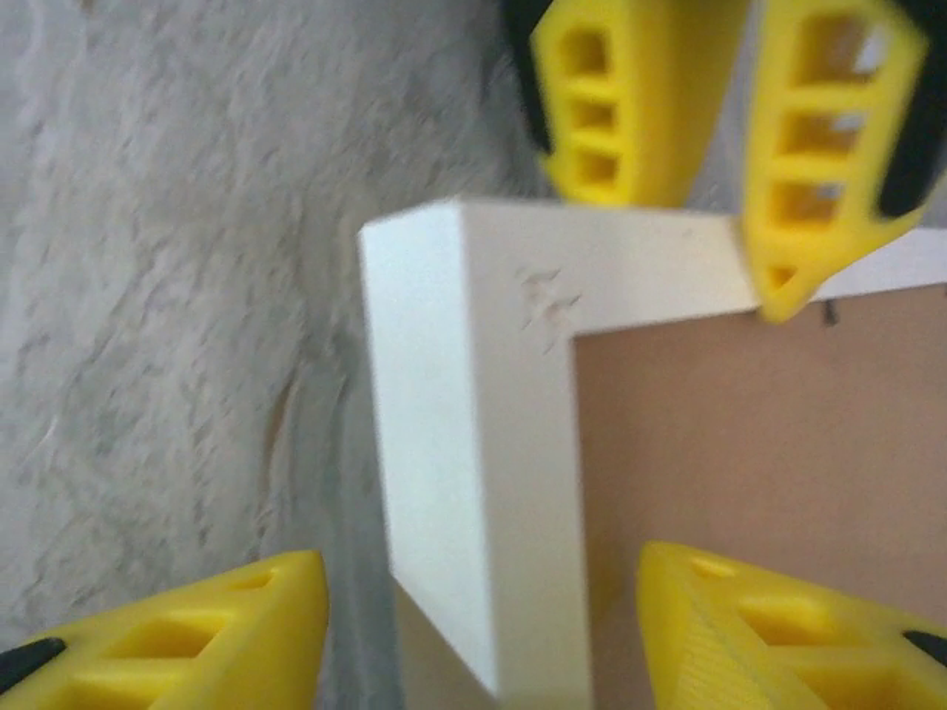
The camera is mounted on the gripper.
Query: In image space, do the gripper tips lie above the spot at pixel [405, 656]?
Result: yep
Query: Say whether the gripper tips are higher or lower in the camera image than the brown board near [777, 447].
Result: lower
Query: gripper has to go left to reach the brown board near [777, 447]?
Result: nope
